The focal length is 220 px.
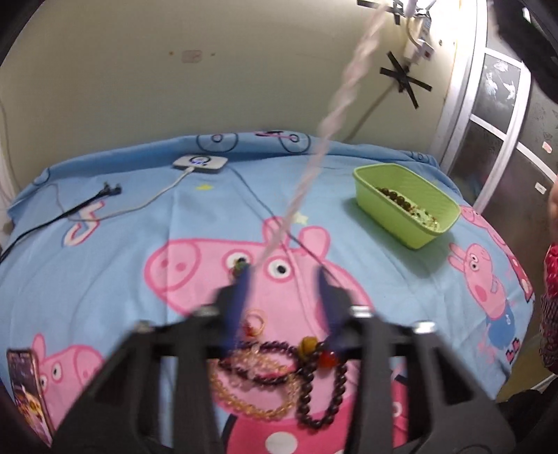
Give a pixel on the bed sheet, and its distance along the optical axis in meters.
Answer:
[104, 244], 0.200 meters

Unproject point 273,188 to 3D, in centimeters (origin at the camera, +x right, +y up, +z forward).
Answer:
(-1.3, 5.1, 33.8)

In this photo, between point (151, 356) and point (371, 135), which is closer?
point (151, 356)

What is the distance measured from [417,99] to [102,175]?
2.663 ft

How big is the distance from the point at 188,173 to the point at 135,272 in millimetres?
203

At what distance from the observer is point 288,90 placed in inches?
14.81

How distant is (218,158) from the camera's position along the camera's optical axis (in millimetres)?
383

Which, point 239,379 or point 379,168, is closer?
point 239,379

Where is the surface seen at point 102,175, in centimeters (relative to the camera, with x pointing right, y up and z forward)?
(-34.8, 8.8, 30.3)

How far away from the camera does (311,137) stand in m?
0.435

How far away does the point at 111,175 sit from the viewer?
30.7 centimetres

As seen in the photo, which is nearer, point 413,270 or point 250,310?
point 250,310

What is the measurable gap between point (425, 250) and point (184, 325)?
326 mm

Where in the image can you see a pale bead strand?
[348, 87]

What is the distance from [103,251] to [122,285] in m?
0.064

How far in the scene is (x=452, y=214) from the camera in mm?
297

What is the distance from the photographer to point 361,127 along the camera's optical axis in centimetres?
48.4

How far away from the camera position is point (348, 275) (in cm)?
22.5

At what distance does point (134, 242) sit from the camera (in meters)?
0.214
